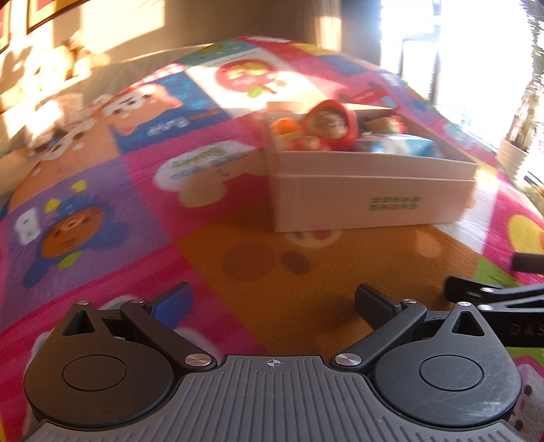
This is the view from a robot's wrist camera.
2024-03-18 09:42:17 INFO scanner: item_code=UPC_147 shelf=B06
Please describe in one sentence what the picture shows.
A pale rectangular bin holding red, orange and blue items stands on a colourful patterned covering, with black gripper parts visible in the foreground.
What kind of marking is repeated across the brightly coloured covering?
Round spots in various colours
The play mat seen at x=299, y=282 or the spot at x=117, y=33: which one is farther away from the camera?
The spot at x=117, y=33
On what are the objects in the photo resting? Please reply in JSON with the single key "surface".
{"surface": "multicoloured patterned cloth or mat"}
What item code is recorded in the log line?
UPC_147
